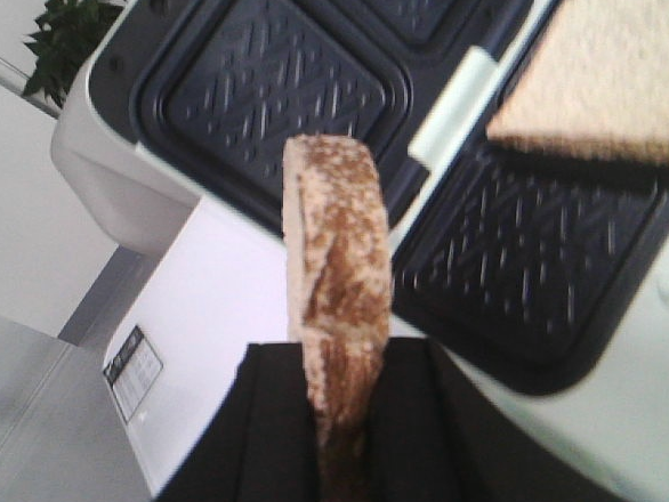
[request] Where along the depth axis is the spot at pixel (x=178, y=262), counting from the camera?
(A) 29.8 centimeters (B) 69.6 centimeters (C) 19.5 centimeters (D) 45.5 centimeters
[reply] B
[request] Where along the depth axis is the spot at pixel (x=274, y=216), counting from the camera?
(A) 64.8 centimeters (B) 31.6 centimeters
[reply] B
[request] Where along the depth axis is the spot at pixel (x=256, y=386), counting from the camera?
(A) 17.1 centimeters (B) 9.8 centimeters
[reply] B
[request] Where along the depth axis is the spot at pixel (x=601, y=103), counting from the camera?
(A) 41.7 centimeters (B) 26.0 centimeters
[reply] B
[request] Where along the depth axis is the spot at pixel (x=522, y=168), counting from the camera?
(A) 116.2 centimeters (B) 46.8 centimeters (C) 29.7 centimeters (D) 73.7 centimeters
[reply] C
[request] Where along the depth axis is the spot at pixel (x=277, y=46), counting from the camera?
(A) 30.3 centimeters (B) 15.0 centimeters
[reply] A
